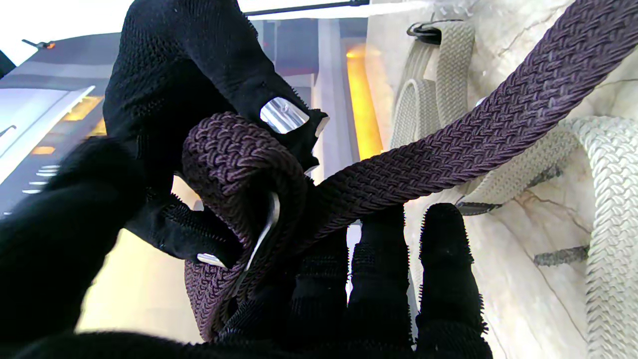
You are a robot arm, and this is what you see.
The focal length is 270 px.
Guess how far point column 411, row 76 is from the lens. I'd estimate 36.5 cm.
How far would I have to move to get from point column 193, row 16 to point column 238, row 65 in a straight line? Estimated: 2.5 cm.
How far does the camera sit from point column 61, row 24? Somewhere near 97.0 cm.
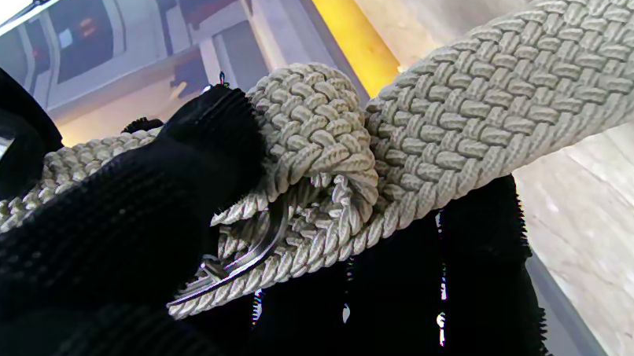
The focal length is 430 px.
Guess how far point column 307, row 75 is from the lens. I'd estimate 10.6 cm.
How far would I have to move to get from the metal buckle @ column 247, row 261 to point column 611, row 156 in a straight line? Estimated: 23.1 cm.
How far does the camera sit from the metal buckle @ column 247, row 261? Somewhere near 10.6 cm.
